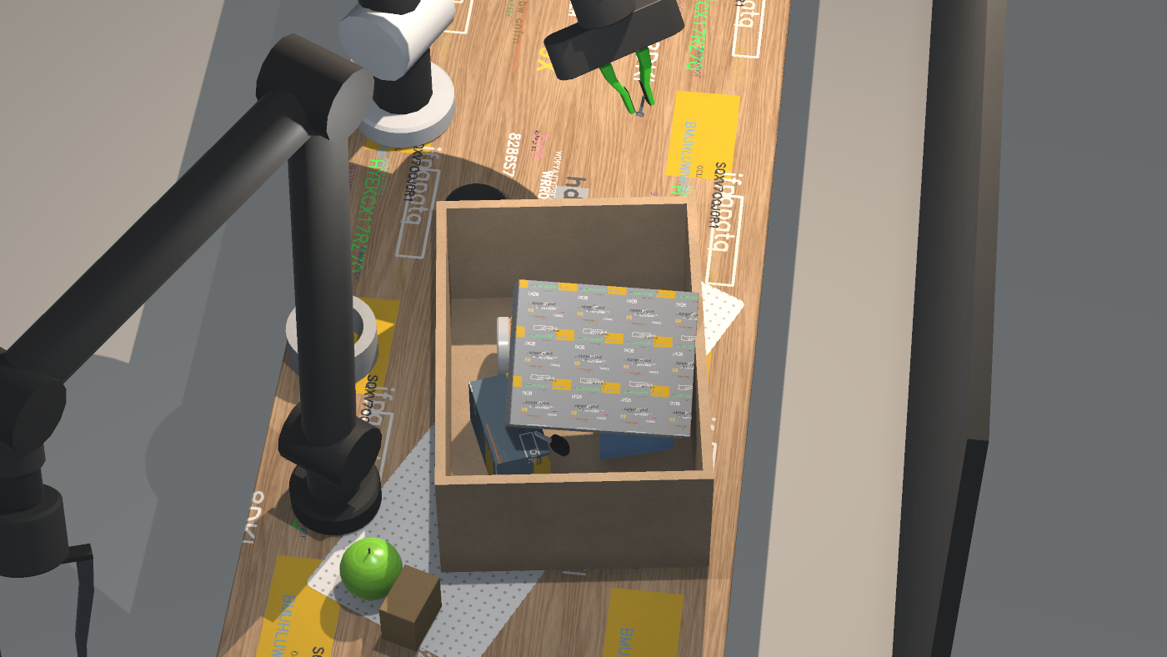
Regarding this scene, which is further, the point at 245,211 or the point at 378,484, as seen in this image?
the point at 245,211

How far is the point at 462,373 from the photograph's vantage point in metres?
3.529

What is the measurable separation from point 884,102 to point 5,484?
7.084 feet

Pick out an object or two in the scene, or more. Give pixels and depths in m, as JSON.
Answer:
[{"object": "box", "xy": [410, 608], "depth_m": 3.261}]

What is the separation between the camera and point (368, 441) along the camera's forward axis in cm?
331.4

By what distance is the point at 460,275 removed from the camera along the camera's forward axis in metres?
3.564

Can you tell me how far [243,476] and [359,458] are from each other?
97.4 cm

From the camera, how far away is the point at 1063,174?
181.26 inches

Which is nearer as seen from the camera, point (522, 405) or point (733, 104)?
point (522, 405)

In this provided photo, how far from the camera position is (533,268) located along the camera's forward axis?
11.671ft

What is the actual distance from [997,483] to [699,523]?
105.6 centimetres

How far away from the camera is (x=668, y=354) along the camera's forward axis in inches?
131.69

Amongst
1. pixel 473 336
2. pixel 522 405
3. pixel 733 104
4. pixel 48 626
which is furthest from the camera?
pixel 48 626

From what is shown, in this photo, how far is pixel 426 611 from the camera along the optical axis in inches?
129.15

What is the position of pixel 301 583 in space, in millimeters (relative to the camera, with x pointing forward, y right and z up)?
(3353, -315, -284)

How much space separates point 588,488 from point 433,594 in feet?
0.694

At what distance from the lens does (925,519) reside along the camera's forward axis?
346.1 cm

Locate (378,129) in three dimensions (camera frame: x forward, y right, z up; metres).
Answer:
(3.728, -0.254, 0.247)
